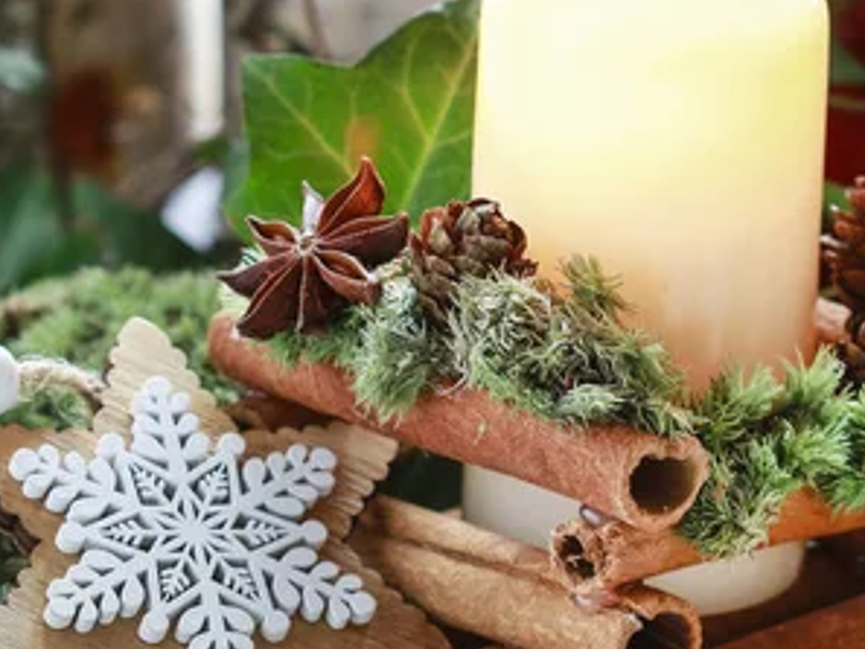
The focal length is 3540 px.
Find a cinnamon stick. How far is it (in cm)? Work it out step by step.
Location: (496, 438)
Opposite edges: (211, 356), (694, 490)
Size in pixels = sqrt((694 - 211)^2 + (490 - 356)^2) = 501 px
Actual size: about 8.4 cm
Distance from the camera = focal length * actual size / size in pixels = 3540 * 8.4 / 501 = 59.4 cm
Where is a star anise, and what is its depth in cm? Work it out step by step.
Location: (318, 260)
Opposite edges: (240, 327), (385, 193)
Size in pixels = sqrt((385 - 240)^2 + (327 - 193)^2) = 197 px
Actual size: about 3.5 cm
Distance from the camera = focal length * actual size / size in pixels = 3540 * 3.5 / 197 = 62.9 cm
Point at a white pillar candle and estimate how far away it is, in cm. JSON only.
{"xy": [662, 135], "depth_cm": 60.6}
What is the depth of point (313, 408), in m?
0.638
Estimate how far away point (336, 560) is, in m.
0.630
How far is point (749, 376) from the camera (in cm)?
61.8
